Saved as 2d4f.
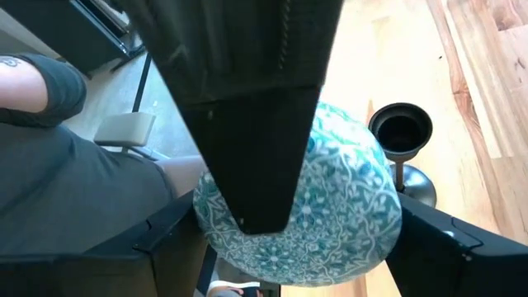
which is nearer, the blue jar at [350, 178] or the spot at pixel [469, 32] the blue jar at [350, 178]
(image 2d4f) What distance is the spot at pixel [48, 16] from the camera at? around 207.1 cm
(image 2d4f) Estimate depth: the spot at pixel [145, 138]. around 68.3 cm
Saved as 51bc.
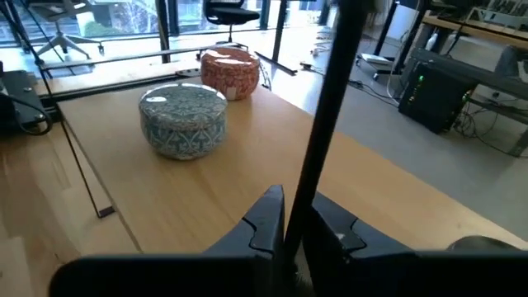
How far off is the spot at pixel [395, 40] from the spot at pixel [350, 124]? around 186.5 cm
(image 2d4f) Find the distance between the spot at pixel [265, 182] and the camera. around 6.4 cm
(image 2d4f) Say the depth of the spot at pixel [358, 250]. around 8.0 cm
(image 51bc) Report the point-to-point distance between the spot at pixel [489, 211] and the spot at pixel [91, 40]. around 380.4 cm
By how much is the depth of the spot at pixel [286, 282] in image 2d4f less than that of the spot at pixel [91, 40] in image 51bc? 270.4 cm
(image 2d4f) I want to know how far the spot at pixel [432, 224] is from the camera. around 7.0 cm
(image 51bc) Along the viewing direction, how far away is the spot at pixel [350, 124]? around 231.5 cm
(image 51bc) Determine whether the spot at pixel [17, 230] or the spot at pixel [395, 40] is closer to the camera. the spot at pixel [17, 230]
